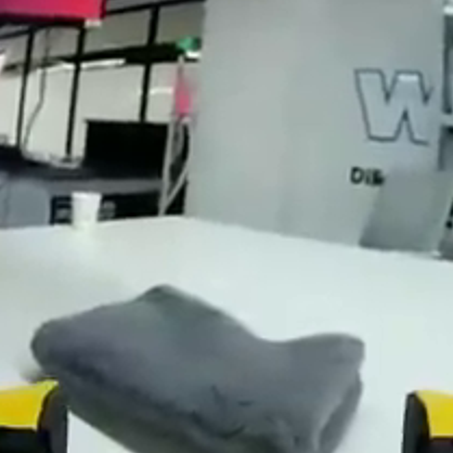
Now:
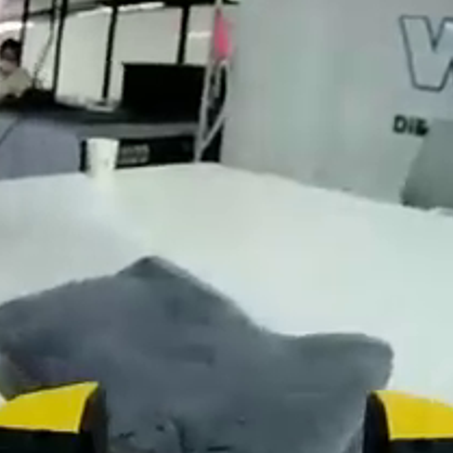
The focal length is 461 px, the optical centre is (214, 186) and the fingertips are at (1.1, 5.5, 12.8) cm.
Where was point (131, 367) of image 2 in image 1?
[161, 363]
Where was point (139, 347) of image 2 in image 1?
[165, 349]
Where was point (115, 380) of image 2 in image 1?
[150, 372]
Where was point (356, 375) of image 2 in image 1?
[340, 360]
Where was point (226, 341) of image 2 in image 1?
[233, 342]
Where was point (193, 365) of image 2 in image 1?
[213, 358]
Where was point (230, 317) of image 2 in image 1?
[234, 326]
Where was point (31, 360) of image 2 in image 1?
[78, 364]
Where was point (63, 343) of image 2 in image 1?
[107, 347]
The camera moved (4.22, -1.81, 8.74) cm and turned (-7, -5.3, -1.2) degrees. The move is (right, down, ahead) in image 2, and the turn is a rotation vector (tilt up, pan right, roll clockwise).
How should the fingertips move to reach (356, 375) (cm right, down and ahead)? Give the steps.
In image 1: (340, 360)
Lens distortion: large, but it mostly cancels out here
Without the rotation = (340, 360) rotated by (7, 5.3, 1.2) degrees = (378, 305)
Disparity in y = 305 - 375 = -70 px
Pixels from centre = 305 - 186 = 119 px
Depth = (focal length · move down - pixels from centre · move ahead) / disparity = (461 · (-1.81) - 119 · 8.74) / (-70) = (-834.41 - 1040.06) / (-70) = -1874.47 / (-70) = 26.8 cm
Right of the camera ≈ 9.0 cm
Down from the camera ≈ 12.1 cm
Offset = (right, down, depth) - fingertips = (9.0, 12.1, 26.8) - (1.1, 5.5, 12.8) = (7.9, 6.6, 14.0) cm
Is that point where the fingertips would close? no
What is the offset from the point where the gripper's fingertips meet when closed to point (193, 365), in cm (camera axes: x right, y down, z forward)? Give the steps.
In image 1: (213, 358)
Lens distortion: large, but it mostly cancels out here
Without the rotation = (213, 358) rotated by (7, 5.3, 1.2) degrees = (252, 297)
Disparity in y = 297 - 365 = -68 px
Pixels from centre = 297 - 186 = 111 px
Depth = (focal length · move down - pixels from centre · move ahead) / disparity = (461 · (-1.81) - 111 · 8.74) / (-68) = (-834.41 - 970.14) / (-68) = -1804.55 / (-68) = 26.5 cm
Right of the camera ≈ -1.3 cm
Down from the camera ≈ 10.9 cm
Offset = (right, down, depth) - fingertips = (-1.3, 10.9, 26.5) - (1.1, 5.5, 12.8) = (-2.4, 5.4, 13.7) cm
Is that point where the fingertips would close? no
